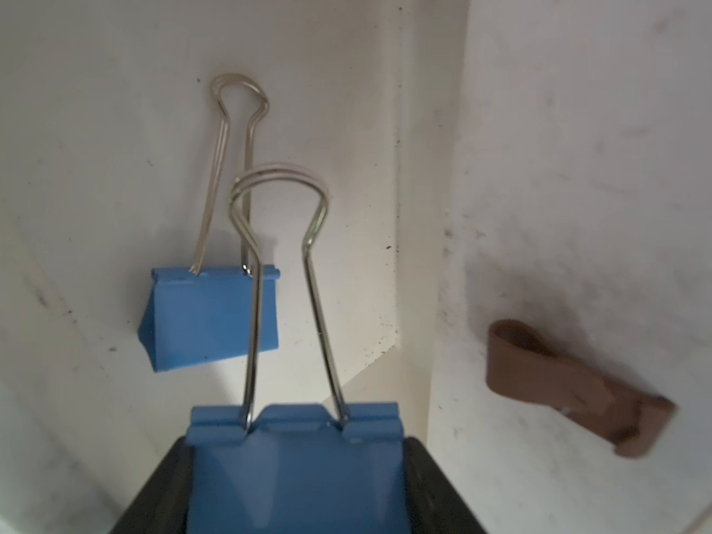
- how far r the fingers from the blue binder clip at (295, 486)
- The fingertips are 1.3cm from the blue binder clip at (295, 486).
